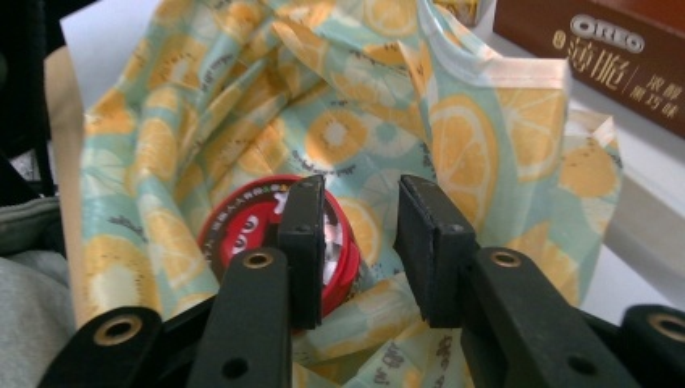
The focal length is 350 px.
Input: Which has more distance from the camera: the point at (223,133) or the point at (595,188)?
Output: the point at (223,133)
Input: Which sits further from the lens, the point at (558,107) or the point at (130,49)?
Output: the point at (130,49)
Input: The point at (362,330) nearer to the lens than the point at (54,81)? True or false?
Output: true
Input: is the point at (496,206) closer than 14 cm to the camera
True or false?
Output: true
